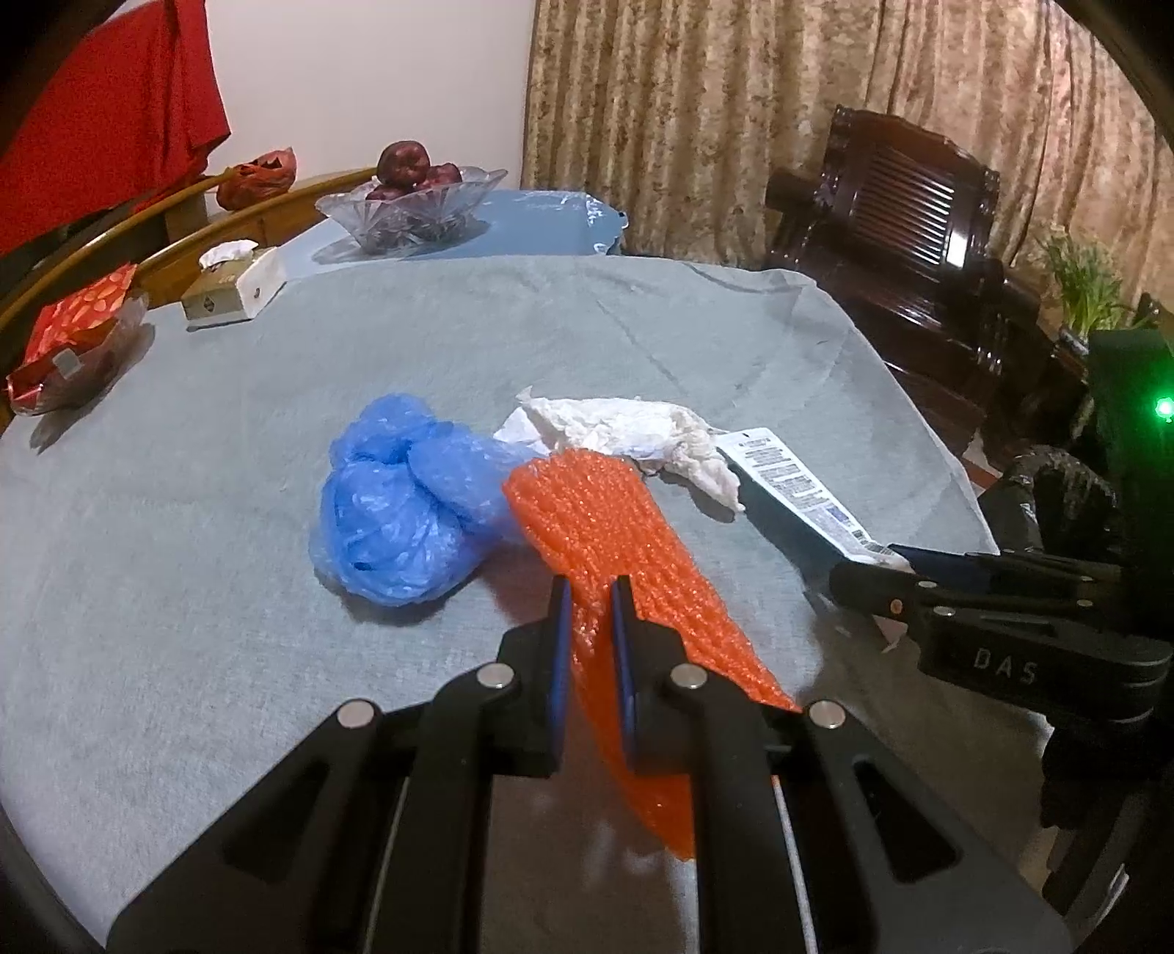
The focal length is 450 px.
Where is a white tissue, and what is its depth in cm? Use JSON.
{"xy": [658, 435], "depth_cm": 19.9}
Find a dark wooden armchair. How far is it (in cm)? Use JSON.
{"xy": [890, 230], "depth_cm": 117.4}
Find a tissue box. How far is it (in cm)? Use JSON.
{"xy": [234, 289], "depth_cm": 32.8}
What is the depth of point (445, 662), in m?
0.147
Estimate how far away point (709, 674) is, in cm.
7.7
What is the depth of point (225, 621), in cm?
14.3
